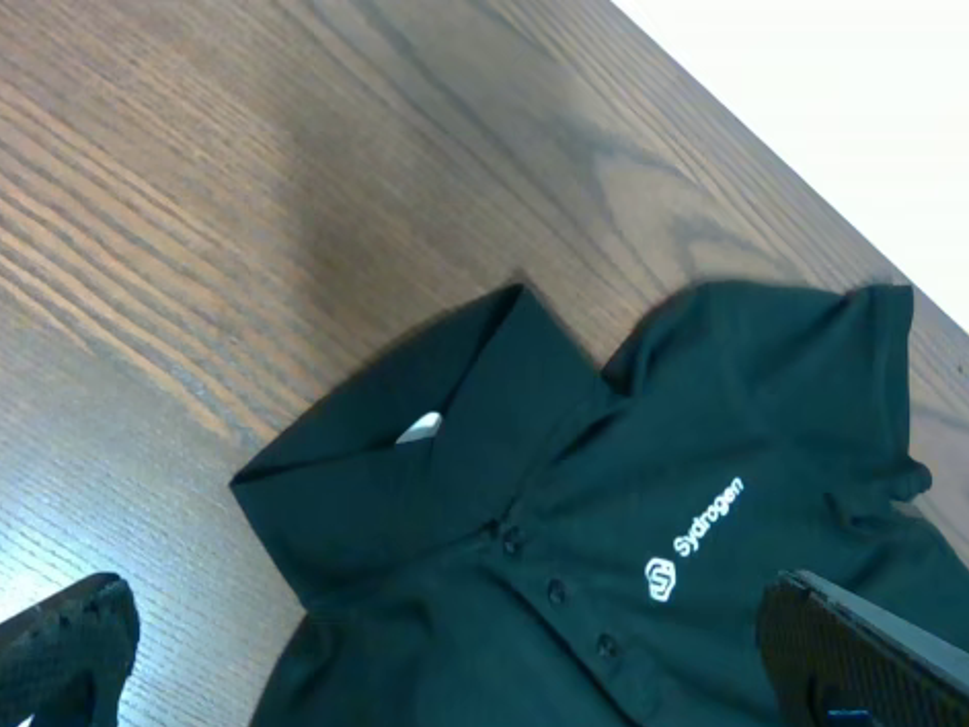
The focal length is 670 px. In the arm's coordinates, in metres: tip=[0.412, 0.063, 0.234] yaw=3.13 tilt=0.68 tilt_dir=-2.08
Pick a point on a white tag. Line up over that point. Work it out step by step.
White tag: at (425, 428)
Where the gripper would land: (266, 500)
Error right in the picture ≈ 0.080 m
Error up in the picture ≈ 0.037 m
Picture right, in the arm's axes = (cos(yaw), sin(yaw)) = (cos(3.13), sin(3.13)) = (-1.000, 0.012)
Picture up, in the arm's axes = (-sin(yaw), cos(yaw)) = (-0.012, -1.000)
Move = error right · picture right + error up · picture up = 0.080 · (-1.000, 0.012) + 0.037 · (-0.012, -1.000) = (-0.080, -0.036) m
New position = tip + move = (0.412, 0.063) + (-0.080, -0.036) = (0.332, 0.027) m
Length of the move = √((-0.080)² + (-0.036)²) = 0.088 m
Lined up already (within 0.02 m)? 0.088 ≥ 0.02, so no
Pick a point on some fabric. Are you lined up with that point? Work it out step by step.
Fabric: at (530, 557)
Where the gripper would land: (266, 500)
Error right in the picture ≈ 0.138 m
Error up in the picture ≈ -0.031 m
Picture right, in the arm's axes = (cos(yaw), sin(yaw)) = (cos(3.13), sin(3.13)) = (-1.000, 0.012)
Picture up, in the arm's axes = (-sin(yaw), cos(yaw)) = (-0.012, -1.000)
Move = error right · picture right + error up · picture up = 0.138 · (-1.000, 0.012) + (-0.031) · (-0.012, -1.000) = (-0.138, 0.033) m
New position = tip + move = (0.412, 0.063) + (-0.138, 0.033) = (0.274, 0.096) m
Length of the move = √((-0.138)² + 0.033²) = 0.142 m
Lined up (within 0.02 m)? 0.142 ≥ 0.02, so no
